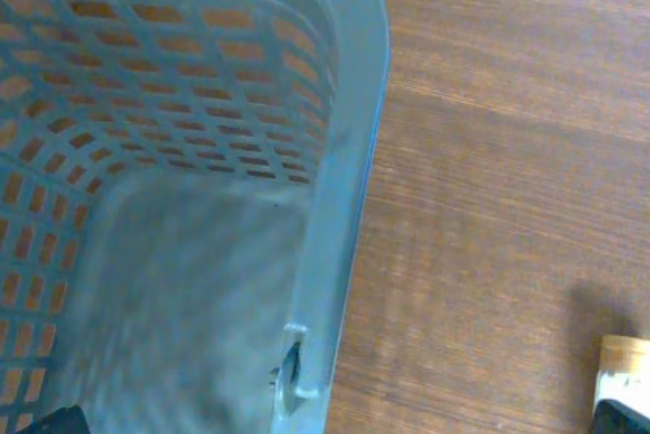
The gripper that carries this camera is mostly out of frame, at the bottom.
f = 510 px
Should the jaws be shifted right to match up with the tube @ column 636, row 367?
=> yes
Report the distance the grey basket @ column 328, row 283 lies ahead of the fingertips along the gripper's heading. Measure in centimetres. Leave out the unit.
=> 5.5
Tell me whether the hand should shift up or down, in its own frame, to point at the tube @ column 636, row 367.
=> down
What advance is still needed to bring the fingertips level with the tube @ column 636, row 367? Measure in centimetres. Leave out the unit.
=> 21.8
